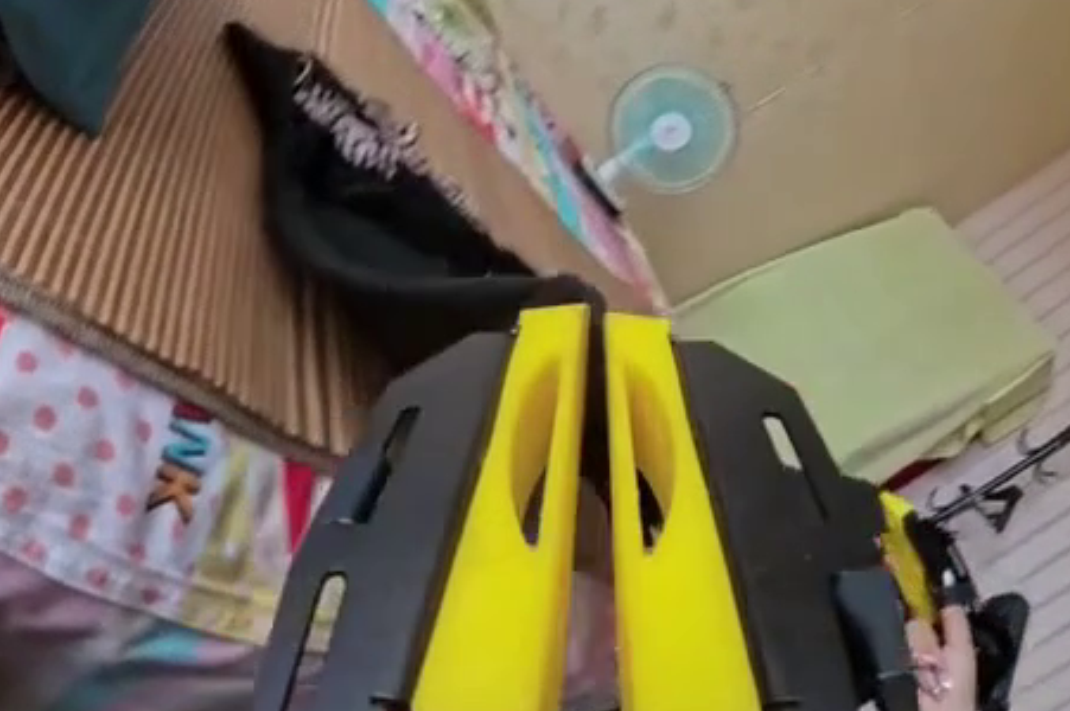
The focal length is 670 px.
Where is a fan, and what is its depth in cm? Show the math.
Pixel: (670, 129)
Endpoints: (664, 193), (670, 67)
Apparent size = √((670 − 664)² + (193 − 67)²) = 126 px
True size ≈ 39.4 cm
Distance = focal length × true size ÷ apparent size = 670 × 39.4 ÷ 126 = 209.5 cm
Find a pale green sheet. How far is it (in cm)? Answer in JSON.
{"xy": [900, 342], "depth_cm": 270.3}
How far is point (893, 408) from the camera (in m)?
2.582
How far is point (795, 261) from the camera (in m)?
3.072
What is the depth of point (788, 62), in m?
2.294
